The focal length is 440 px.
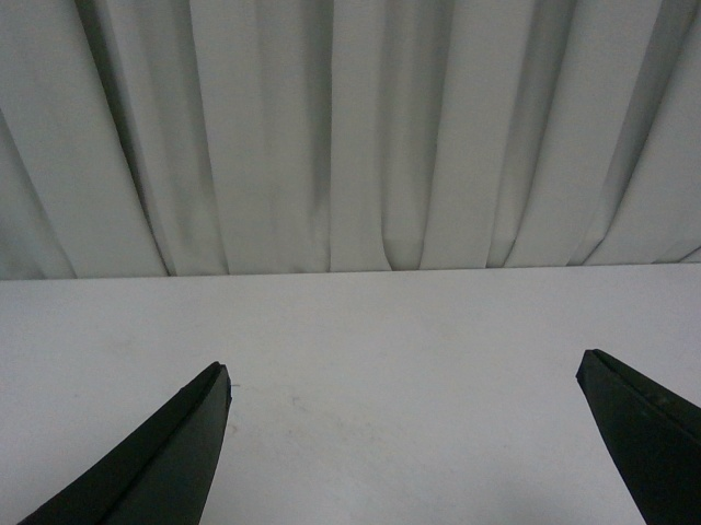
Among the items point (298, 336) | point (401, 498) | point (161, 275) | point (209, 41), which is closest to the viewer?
point (401, 498)

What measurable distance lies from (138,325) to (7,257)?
252 mm

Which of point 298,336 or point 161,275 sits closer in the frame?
point 298,336

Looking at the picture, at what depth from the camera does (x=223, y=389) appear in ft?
0.328

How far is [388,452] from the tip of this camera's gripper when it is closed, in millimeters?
317

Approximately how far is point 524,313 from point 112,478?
0.555 metres

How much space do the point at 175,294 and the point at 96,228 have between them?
0.137 metres

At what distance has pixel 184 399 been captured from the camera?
0.086 meters

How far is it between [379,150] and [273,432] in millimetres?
325

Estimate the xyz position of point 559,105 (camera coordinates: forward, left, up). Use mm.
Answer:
(481, -231, 181)

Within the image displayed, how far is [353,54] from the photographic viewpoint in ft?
1.427

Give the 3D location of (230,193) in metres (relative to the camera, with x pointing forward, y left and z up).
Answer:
(0.540, 0.149, 0.093)

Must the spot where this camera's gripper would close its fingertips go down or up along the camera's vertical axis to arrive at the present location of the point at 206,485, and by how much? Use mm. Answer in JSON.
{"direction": "down", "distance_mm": 23}

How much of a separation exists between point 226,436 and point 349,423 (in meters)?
0.115

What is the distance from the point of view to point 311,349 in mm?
503

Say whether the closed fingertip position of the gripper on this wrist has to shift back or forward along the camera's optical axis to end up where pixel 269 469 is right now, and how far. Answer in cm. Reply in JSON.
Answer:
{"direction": "forward", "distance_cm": 26.9}

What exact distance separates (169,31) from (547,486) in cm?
55.9

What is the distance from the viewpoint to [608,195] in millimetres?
567

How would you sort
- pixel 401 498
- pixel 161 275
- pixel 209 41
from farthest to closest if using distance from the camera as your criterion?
pixel 161 275, pixel 209 41, pixel 401 498

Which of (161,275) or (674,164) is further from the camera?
(161,275)

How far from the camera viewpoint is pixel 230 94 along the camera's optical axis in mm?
465

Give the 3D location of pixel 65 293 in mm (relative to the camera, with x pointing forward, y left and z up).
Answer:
(608, 402, -36)

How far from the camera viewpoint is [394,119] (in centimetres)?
50.0

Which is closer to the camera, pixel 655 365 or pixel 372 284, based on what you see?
pixel 655 365

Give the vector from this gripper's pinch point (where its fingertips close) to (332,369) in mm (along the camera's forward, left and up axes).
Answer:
(374, 28, -88)

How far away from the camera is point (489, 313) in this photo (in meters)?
0.559

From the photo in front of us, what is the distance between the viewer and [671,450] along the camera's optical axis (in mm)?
72
